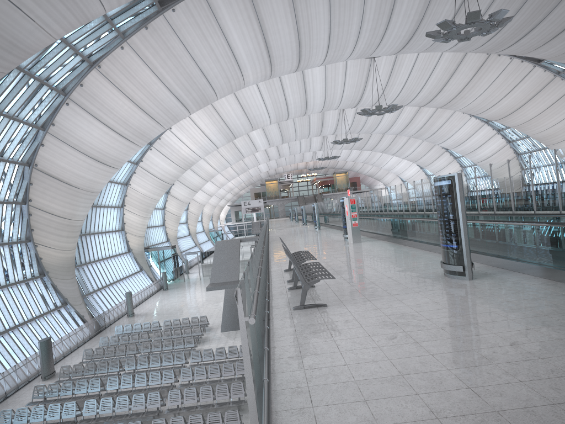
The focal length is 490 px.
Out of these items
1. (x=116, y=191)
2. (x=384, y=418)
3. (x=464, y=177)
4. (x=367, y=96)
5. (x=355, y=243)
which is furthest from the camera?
(x=367, y=96)

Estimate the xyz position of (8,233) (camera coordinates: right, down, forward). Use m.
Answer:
(-14.98, 1.16, 26.76)

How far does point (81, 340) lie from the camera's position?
95.9 ft

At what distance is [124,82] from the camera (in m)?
27.1

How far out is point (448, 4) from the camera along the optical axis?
28751 millimetres

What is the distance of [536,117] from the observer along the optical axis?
163 ft

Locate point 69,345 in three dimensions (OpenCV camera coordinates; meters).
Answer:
(-11.99, 7.49, 27.52)

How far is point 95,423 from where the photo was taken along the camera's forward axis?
16.8m

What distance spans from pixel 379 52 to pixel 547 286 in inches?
1184

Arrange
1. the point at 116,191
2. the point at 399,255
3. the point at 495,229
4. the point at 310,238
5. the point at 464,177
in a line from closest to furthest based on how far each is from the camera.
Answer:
the point at 495,229 → the point at 399,255 → the point at 464,177 → the point at 310,238 → the point at 116,191

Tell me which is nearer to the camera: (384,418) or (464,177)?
(384,418)

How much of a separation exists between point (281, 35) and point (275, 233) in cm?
1405

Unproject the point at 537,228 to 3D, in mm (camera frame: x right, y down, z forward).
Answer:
(4268, 272, 8184)

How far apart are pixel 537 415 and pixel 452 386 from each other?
28.9 inches

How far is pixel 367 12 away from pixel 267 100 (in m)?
18.7

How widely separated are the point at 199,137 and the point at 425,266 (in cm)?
3869

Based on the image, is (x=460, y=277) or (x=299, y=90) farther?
(x=299, y=90)

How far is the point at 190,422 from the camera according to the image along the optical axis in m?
14.2

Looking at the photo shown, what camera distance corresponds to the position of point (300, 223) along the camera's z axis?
56.4m

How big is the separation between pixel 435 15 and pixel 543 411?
30371 millimetres

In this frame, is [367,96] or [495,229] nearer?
[495,229]

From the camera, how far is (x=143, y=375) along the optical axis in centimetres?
1902

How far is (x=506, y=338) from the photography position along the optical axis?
5029 mm
